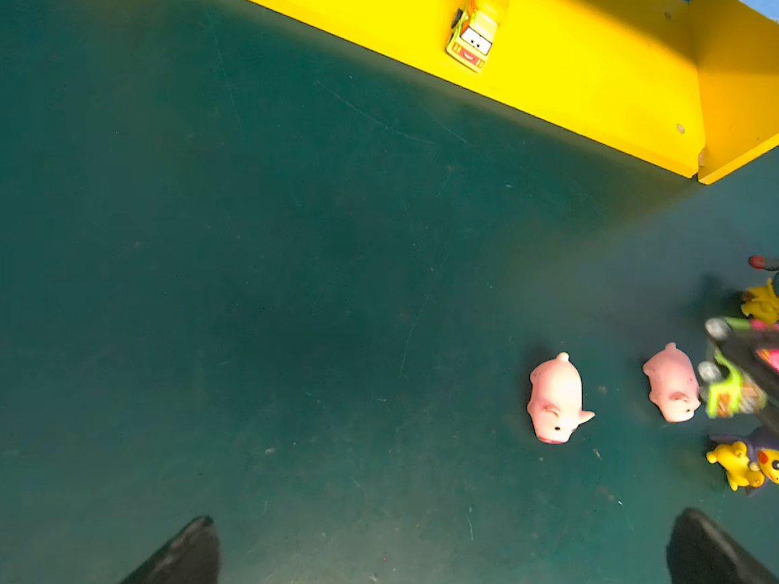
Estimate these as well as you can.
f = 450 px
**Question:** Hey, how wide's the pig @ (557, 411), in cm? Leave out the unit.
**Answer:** 3.4

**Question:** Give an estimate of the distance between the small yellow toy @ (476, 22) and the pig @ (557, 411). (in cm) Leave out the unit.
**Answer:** 23.6

